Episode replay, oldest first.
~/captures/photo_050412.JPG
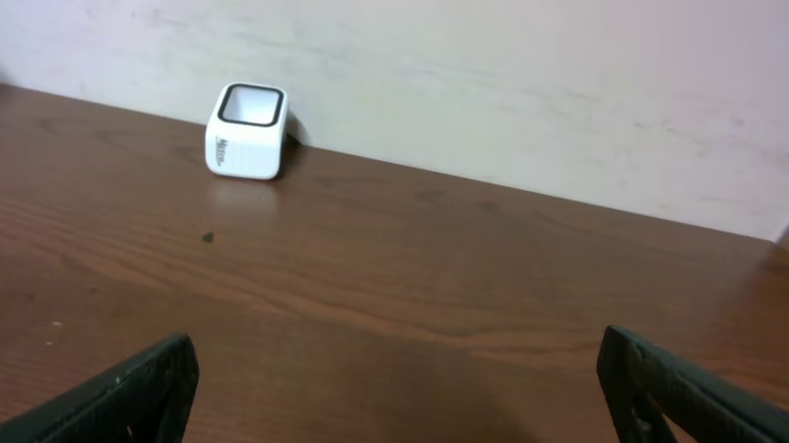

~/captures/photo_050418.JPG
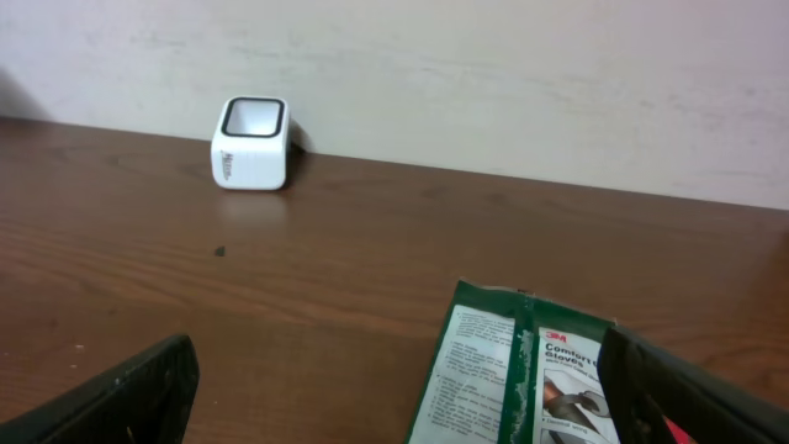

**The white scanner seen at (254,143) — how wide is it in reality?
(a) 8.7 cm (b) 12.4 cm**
a

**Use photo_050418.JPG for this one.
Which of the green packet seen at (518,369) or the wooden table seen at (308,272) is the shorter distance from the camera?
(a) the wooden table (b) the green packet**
b

